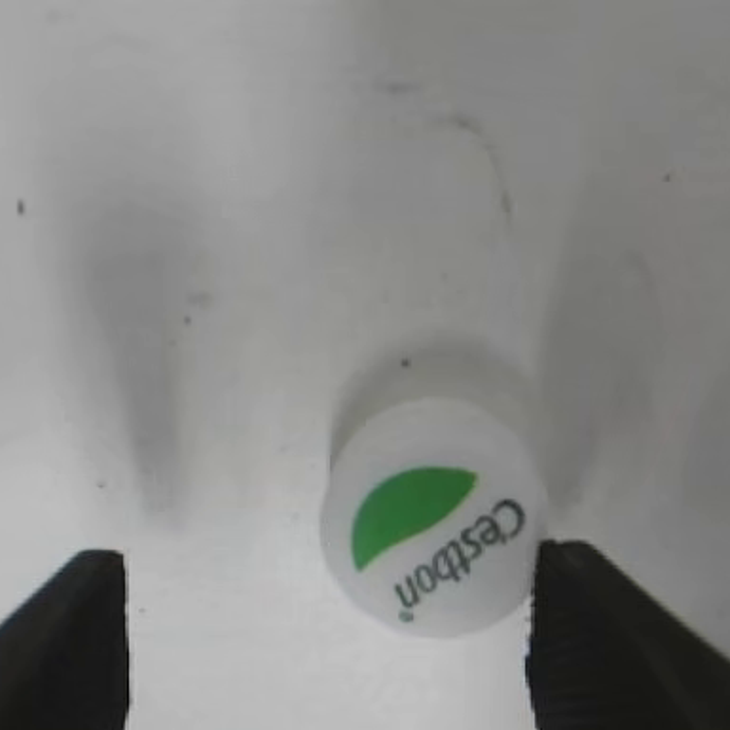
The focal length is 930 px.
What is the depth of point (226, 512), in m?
0.136
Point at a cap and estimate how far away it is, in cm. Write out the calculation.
Location: (435, 514)
Edges: (424, 633), (442, 399)
Span in pixels = √((442 − 424)² + (633 − 399)²) = 235 px
Physical span ≈ 3.2 cm
Distance from the camera = focal length × physical span / span in pixels = 930 × 3.2 / 235 = 12.7 cm
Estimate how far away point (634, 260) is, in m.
0.116
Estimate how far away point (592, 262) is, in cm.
11.7
